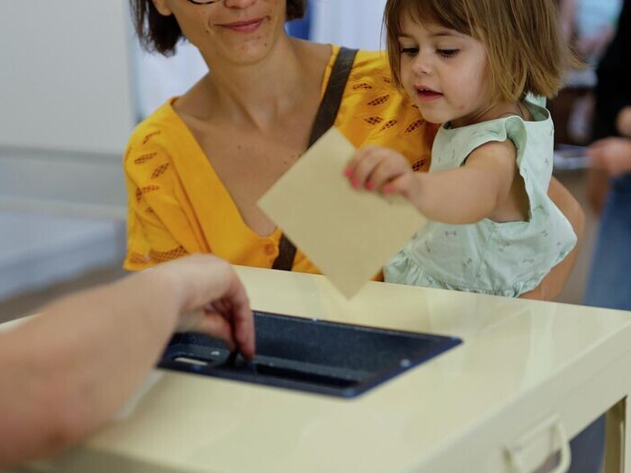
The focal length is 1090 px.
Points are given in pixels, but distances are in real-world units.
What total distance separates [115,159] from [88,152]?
83 millimetres

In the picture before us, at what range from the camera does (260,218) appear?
137 cm

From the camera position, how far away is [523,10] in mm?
1174

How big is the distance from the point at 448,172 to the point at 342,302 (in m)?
0.15

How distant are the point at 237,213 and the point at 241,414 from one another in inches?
26.3

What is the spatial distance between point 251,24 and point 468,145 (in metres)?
0.37

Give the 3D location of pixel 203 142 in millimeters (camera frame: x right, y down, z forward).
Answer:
(-144, -120, 1409)

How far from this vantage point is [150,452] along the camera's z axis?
2.14 feet

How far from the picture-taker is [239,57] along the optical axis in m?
1.37

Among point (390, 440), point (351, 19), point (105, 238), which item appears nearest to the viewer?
point (390, 440)

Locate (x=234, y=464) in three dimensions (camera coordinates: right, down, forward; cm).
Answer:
(-5, 13, 63)

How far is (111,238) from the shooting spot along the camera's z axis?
456 cm

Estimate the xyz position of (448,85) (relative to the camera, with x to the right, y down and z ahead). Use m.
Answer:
(0.14, -0.16, 1.16)

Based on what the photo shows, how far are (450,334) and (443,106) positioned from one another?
0.38m

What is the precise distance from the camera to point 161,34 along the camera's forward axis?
152 cm

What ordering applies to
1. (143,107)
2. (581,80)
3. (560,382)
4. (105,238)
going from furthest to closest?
1. (581,80)
2. (105,238)
3. (143,107)
4. (560,382)

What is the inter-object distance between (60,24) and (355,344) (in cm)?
236

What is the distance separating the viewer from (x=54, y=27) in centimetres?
302

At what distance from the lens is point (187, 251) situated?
1.38 meters

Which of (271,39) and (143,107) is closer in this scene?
(271,39)

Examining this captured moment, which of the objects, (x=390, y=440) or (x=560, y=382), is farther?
(x=560, y=382)

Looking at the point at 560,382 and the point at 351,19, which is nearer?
the point at 560,382

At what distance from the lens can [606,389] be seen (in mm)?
846
